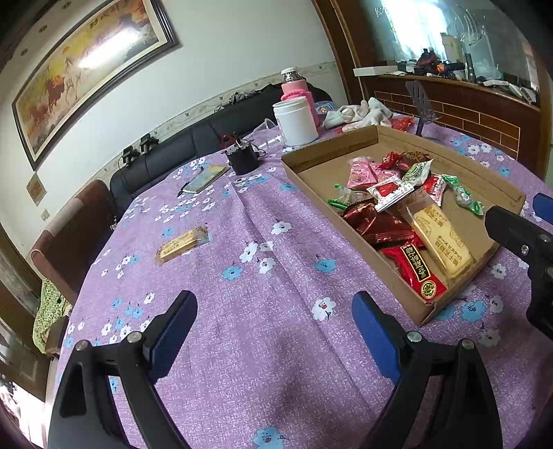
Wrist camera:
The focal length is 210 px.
**The surface at (x=118, y=147) is further than the surface at (x=169, y=229) by how much in centimeters? Digits only.**
97.1

**What's the depth of the surface at (x=273, y=367) in this frame in centimeters? Digits only.**
13.5

**Am I right that the surface at (x=115, y=358) is closer to the camera than the surface at (x=224, y=57), or not?**
Yes

**Which is nearer to us in this shot, the surface at (x=390, y=156) or the surface at (x=109, y=126)?**
surface at (x=390, y=156)

